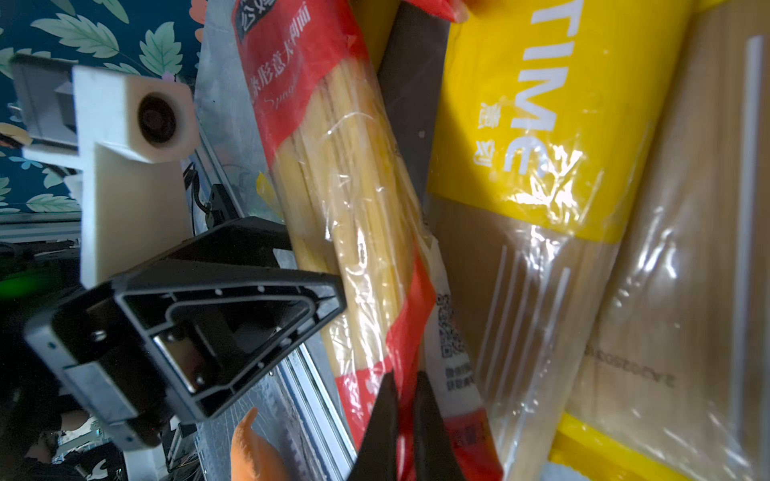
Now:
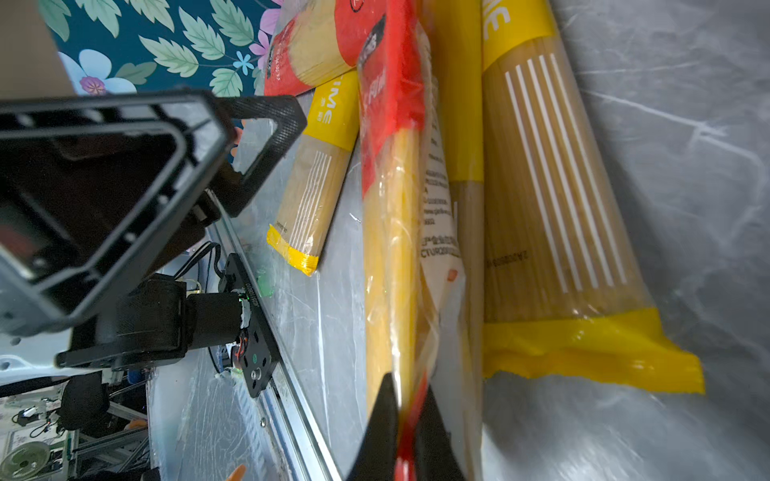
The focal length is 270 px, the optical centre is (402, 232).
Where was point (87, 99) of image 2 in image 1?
moved
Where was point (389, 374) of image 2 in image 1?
moved
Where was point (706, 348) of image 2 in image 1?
out of view
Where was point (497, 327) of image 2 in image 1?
[582, 423]
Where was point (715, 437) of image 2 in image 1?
out of view
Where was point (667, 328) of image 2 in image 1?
out of view
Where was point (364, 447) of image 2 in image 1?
on the gripper
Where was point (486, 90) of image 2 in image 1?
[680, 67]
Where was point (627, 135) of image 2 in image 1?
out of view
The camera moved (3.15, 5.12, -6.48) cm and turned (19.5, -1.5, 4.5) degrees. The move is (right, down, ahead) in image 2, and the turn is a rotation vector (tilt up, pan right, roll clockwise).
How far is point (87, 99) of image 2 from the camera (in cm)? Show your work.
Match in image 1: it moved, so can't triangulate
Depth by eye ≈ 7.3 cm
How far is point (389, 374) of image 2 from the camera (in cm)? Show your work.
Match in image 1: it moved, so can't triangulate
Depth by eye ≈ 7.9 cm
